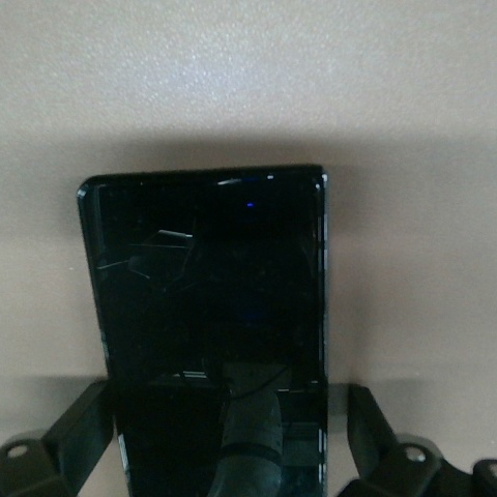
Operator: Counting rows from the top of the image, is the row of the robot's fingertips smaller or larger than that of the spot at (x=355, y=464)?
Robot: smaller
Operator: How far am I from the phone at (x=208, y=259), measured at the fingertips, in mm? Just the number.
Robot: 74
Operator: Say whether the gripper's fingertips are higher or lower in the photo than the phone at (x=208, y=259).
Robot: lower
